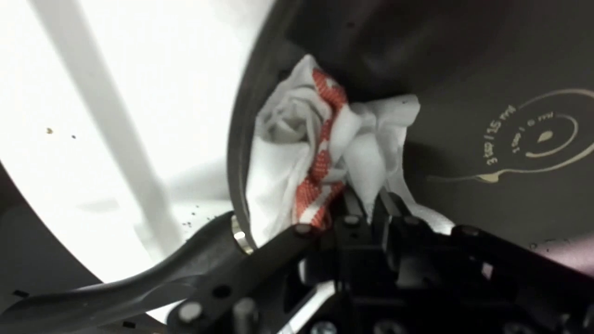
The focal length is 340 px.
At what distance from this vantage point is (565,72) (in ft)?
0.522

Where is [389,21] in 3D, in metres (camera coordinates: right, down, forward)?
(0.040, -0.063, 0.147)

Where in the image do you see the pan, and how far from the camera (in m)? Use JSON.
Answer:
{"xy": [455, 139], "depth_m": 0.190}

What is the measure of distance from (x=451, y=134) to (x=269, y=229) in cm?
11.3

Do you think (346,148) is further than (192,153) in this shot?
No

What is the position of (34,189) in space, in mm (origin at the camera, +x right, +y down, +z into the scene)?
(-194, 17, 253)

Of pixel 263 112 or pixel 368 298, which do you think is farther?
pixel 263 112

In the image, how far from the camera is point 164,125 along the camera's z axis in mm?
201

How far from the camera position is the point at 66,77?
0.180 metres

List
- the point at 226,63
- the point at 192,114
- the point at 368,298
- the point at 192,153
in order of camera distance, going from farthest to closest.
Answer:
the point at 192,153, the point at 192,114, the point at 226,63, the point at 368,298

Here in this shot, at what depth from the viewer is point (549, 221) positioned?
0.777ft

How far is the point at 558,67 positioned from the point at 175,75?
18.4 centimetres

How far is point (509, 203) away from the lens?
22.4 centimetres

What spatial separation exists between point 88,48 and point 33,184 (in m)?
0.139

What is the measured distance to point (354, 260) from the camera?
99 millimetres

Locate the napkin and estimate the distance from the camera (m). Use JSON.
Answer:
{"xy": [279, 158], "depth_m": 0.155}

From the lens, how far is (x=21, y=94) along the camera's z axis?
190 millimetres

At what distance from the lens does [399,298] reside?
8.4 cm
